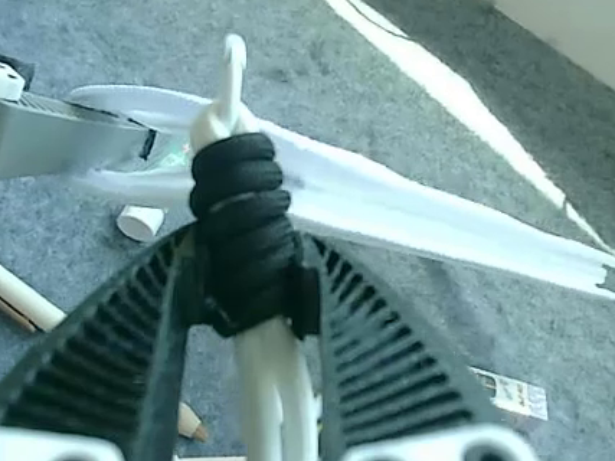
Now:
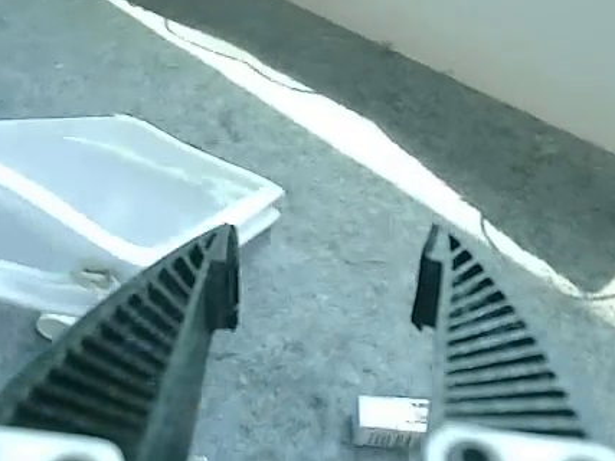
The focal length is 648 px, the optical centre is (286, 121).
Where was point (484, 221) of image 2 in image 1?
[567, 204]
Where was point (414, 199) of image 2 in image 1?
[497, 167]
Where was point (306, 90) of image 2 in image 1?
[401, 35]
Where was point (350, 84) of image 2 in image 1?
[448, 37]
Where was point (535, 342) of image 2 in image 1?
on the gripper
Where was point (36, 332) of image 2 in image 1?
[115, 226]
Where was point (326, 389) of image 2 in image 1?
hidden
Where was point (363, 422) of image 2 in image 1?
hidden
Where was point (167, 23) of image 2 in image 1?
out of view
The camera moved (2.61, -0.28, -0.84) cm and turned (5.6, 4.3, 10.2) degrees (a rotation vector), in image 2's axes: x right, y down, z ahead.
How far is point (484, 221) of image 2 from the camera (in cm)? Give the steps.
In image 1: (567, 204)
Lens distortion: small
With the camera's turn undone = (567, 204) rotated by (-5.6, -4.3, -10.2) degrees = (530, 219)
Shift in x = 530 - 484 = 46 px
Pixels from centre = 530 - 286 = 244 px
Depth = (focal length * move right - pixels from centre * move ahead) / shift = (648 * 2.61 - 244 * (-0.84)) / 46 = (1691.28 - (-204.96)) / 46 = 1896.24 / 46 = 41.2 cm
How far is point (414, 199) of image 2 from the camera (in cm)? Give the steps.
In image 1: (497, 167)
Lens distortion: small
With the camera's turn undone = (497, 167) rotated by (-5.6, -4.3, -10.2) degrees = (457, 196)
Shift in x = 457 - 414 = 43 px
Pixels from centre = 457 - 286 = 171 px
Depth = (focal length * move right - pixels from centre * move ahead) / shift = (648 * 2.61 - 171 * (-0.84)) / 43 = (1691.28 - (-143.64)) / 43 = 1834.92 / 43 = 42.7 cm
